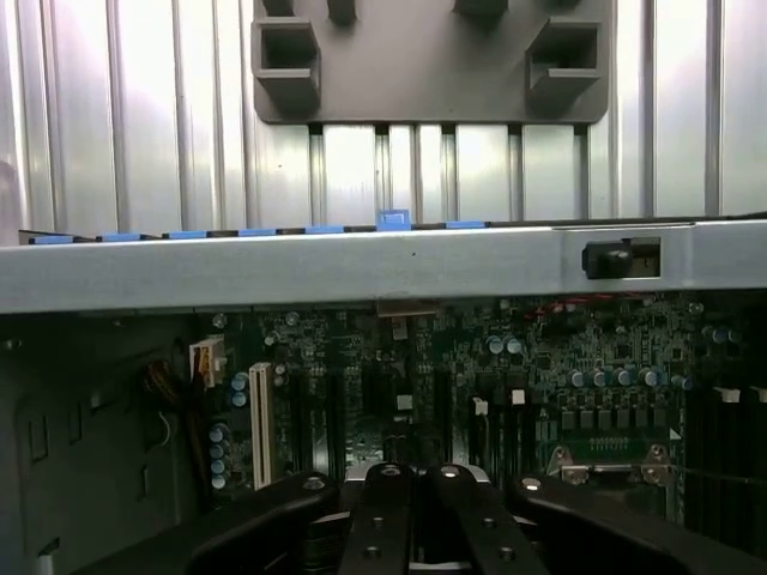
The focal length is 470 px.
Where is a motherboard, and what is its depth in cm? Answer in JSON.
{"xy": [568, 388], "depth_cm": 27.4}
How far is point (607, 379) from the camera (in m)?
0.272
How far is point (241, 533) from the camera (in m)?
0.084
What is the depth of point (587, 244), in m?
0.118
